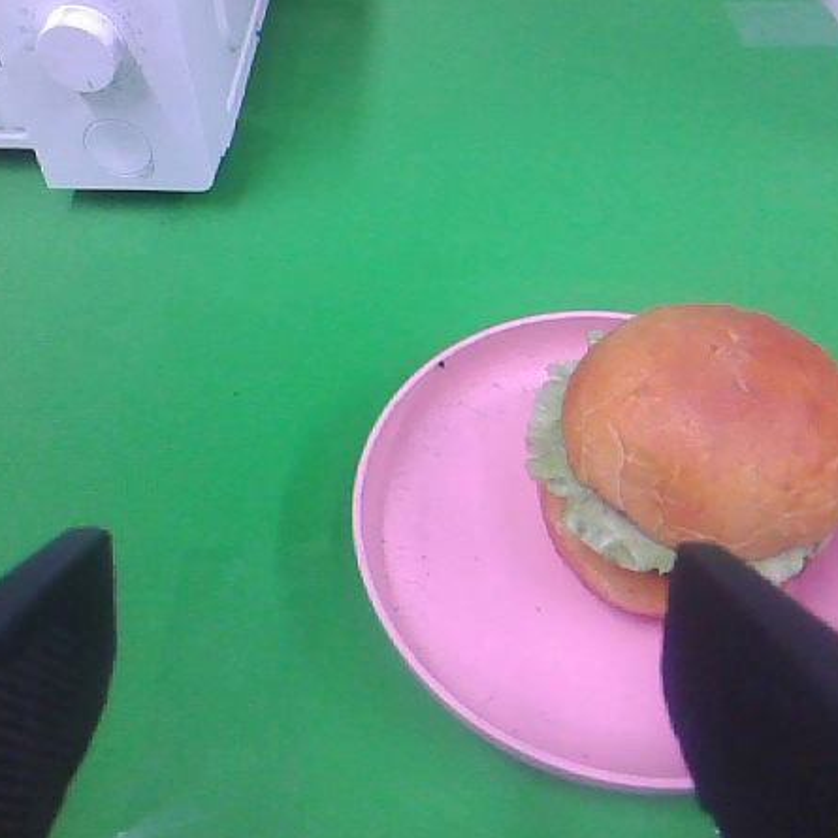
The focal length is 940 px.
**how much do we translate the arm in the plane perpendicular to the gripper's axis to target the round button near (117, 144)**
left: 142 millimeters; up: 6 millimeters

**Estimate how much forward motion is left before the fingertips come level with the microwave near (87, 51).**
362 millimeters

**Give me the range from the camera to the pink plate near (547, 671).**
342 millimeters

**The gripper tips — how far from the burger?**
210 millimeters

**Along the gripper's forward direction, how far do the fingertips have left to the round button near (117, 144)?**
404 millimeters

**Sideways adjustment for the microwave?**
left: 140 millimeters

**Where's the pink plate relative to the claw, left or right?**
right

